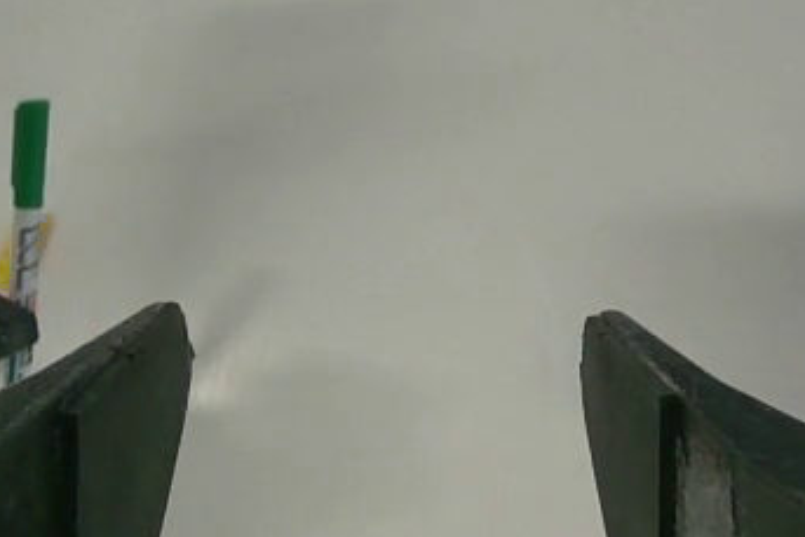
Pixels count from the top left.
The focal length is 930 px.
In 3D, how far are the fingertips from the green cap located at x=31, y=123?

249 millimetres

